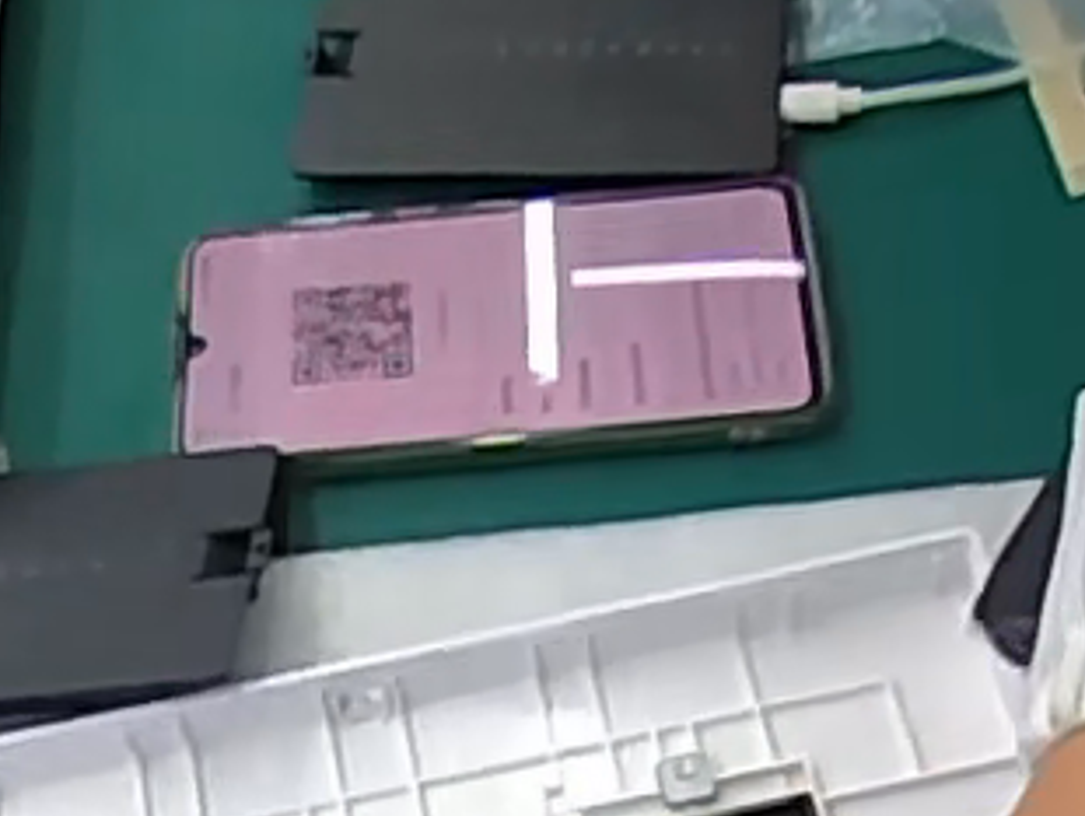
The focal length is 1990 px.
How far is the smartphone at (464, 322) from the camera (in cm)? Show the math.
Opposite edges: (179, 355), (824, 306)
True span across the line of sight ~ 15.0 cm
Span in the image = sqrt((824 - 179)**2 + (355 - 306)**2) = 647 px
Distance from the camera = focal length * true span / span in the image = 1990 * 15.0 / 647 = 46.1 cm
